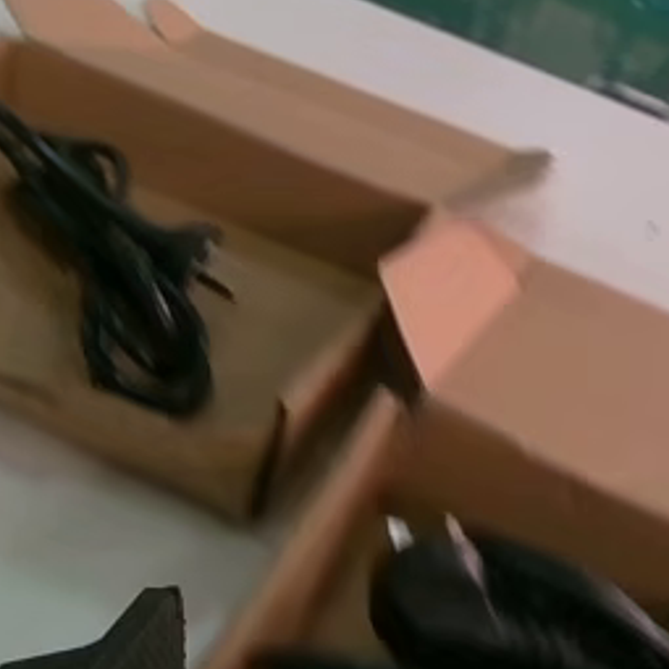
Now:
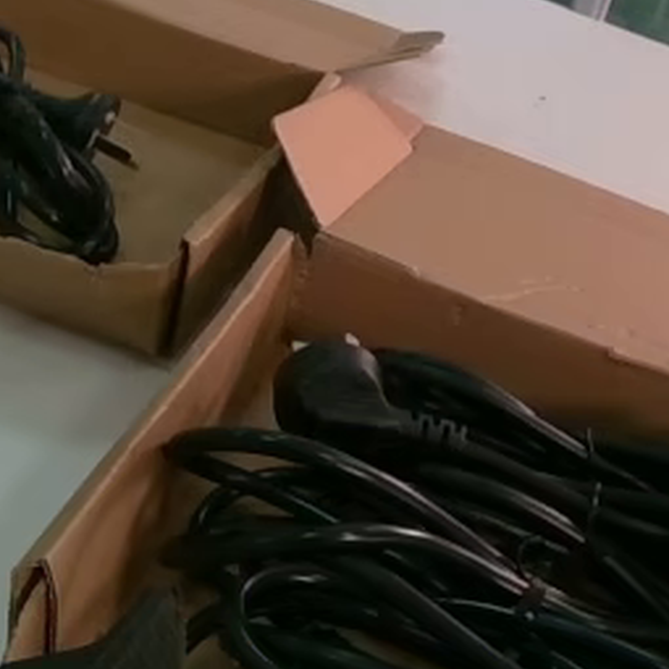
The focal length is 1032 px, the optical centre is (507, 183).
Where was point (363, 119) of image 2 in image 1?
[470, 258]
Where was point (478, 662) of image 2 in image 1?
out of view
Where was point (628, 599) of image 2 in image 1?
out of view
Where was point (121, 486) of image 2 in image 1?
out of view
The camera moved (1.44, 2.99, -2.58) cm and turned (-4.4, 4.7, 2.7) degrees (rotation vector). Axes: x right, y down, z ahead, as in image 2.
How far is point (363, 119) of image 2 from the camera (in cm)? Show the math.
Same point in image 1: (470, 258)
Lens distortion: small
Corrected for the turn = (470, 258) rotated by (4.4, -4.7, -2.7) degrees = (387, 182)
Shift in y = 182 - 119 = 63 px
Pixels from centre = 182 - 183 = -1 px
Depth = (focal length * move down - pixels from centre * move ahead) / shift = (1032 * 2.99 - (-1) * (-2.58)) / 63 = (3085.68 - 2.58) / 63 = 3083.1 / 63 = 48.9 cm
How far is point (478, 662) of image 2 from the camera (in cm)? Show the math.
Same point in image 1: out of view, so can't triangulate
Depth ~ 25.4 cm
